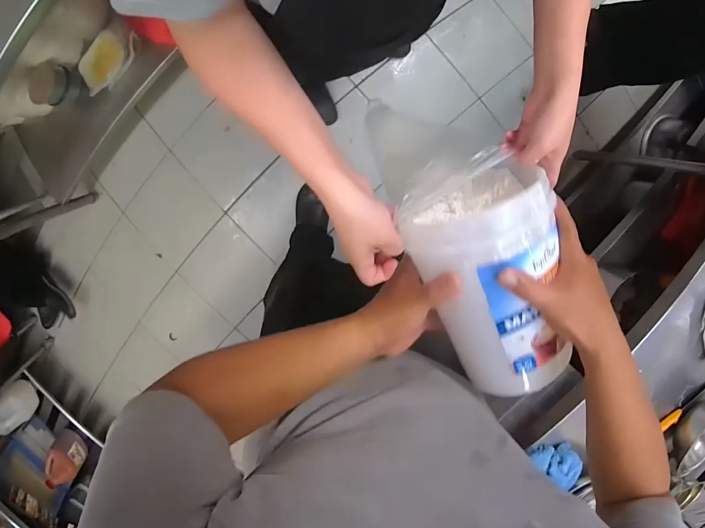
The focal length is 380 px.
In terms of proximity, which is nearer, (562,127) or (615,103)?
(562,127)

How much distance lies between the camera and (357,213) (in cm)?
33.2

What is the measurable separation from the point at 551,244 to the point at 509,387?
0.564 ft

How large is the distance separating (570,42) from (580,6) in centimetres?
4.4

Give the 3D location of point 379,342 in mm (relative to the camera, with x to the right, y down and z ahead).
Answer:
(27, 82, 386)

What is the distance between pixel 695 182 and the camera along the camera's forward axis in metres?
0.75

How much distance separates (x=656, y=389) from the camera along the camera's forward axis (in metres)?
0.58

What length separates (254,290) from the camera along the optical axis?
52.83 inches

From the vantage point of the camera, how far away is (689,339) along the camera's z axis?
540 millimetres

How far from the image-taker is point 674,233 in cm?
76.8

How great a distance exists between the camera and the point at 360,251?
349 mm

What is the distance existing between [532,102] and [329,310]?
0.45 metres

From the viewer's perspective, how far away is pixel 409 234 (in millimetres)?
364

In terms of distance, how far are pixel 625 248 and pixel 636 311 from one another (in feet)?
0.59

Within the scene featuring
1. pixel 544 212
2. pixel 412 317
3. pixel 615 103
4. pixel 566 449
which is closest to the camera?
pixel 544 212

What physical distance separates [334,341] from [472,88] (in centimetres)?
112.1

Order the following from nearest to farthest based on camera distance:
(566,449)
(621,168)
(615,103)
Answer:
(566,449)
(621,168)
(615,103)

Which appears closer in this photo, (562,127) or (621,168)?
(562,127)

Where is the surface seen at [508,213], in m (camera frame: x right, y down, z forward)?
(0.130, -0.042, 0.297)

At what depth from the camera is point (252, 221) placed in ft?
4.29

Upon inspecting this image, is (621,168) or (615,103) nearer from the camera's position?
(621,168)

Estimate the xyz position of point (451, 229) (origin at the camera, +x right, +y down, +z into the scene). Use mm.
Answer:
(84, -29, 317)

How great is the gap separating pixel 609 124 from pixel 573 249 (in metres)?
1.34
